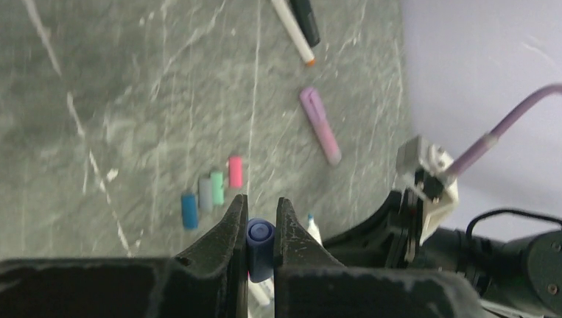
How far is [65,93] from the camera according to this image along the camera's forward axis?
215 millimetres

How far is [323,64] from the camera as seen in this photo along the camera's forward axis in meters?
0.434

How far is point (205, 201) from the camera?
29.5 centimetres

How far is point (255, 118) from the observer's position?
345 millimetres

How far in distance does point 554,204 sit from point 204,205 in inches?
26.67

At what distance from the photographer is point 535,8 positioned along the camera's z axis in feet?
1.748

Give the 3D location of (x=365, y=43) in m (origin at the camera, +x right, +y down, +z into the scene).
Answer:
(0.137, -0.187, 0.515)

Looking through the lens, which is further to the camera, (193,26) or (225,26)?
(225,26)

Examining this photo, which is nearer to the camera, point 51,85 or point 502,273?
point 51,85

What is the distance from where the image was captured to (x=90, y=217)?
23.0 centimetres

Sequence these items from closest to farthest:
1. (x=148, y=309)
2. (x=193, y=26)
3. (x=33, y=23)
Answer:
1. (x=148, y=309)
2. (x=33, y=23)
3. (x=193, y=26)

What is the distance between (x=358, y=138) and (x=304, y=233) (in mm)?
437

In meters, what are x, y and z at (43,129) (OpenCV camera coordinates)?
(-0.156, -0.020, 0.207)

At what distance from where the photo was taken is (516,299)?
0.227 m

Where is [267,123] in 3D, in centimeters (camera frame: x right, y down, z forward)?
(-1.5, -4.0, 36.0)

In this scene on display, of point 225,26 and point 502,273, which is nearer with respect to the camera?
point 502,273

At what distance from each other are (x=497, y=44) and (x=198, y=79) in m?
0.572

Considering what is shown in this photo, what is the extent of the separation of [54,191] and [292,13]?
30.5cm

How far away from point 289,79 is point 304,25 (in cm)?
6.9

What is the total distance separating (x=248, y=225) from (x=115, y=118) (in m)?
0.181

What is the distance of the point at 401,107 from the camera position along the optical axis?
0.635 m

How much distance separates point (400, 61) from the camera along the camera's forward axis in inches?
24.51

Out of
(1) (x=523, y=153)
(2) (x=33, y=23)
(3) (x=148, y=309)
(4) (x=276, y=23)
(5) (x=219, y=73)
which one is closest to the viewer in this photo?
(3) (x=148, y=309)
